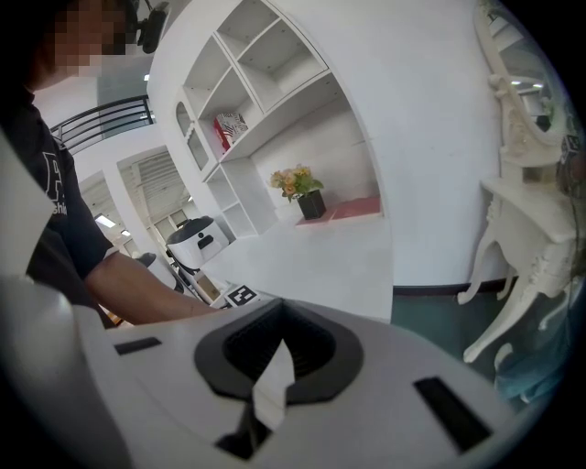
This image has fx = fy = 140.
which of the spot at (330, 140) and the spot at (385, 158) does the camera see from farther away The spot at (330, 140).
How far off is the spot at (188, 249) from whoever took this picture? 108.0 cm.
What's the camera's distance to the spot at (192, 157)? 78.7 cm.
